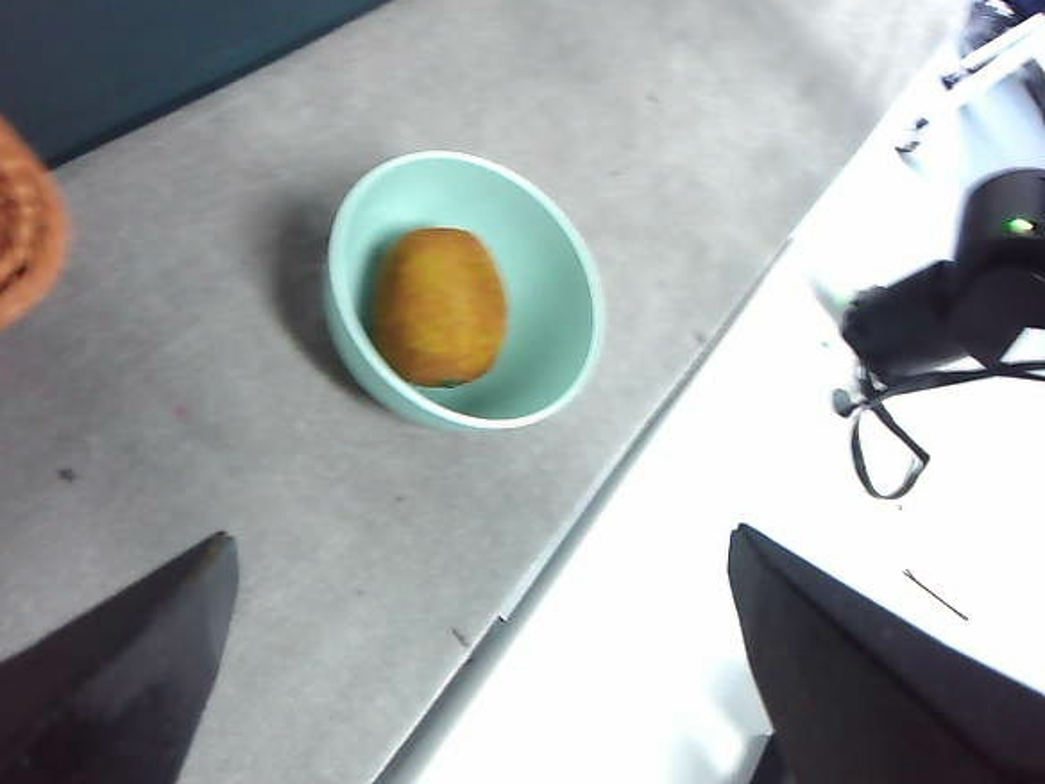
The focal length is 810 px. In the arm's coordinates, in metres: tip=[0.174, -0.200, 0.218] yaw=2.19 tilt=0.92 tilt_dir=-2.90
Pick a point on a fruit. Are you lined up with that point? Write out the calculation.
Fruit: at (437, 306)
Going straight down, the gripper lands at: (247, 678)
Offset right in the image ~ 0.049 m
Offset up in the image ~ 0.137 m
Image right, in the arm's axes = (cos(yaw), sin(yaw)) = (cos(2.19), sin(2.19)) = (-0.580, 0.814)
Image up, in the arm's axes = (-sin(yaw), cos(yaw)) = (-0.814, -0.580)
Move = offset right * image right + offset up * image up = 0.049 * (-0.580, 0.814) + 0.137 * (-0.814, -0.580) = (-0.140, -0.040) m
Target = tip + move = (0.174, -0.200) + (-0.140, -0.040) = (0.034, -0.240) m
Distance to move = sqrt((-0.140)**2 + (-0.040)**2) = 0.146 m
Lined up (within 0.02 m)? 0.146 >= 0.02, so no
